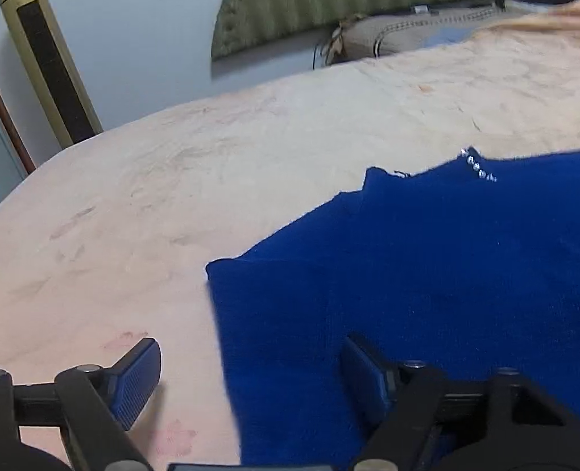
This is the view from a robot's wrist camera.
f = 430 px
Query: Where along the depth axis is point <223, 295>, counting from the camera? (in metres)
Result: 0.193 metres
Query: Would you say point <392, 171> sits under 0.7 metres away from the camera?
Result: Yes
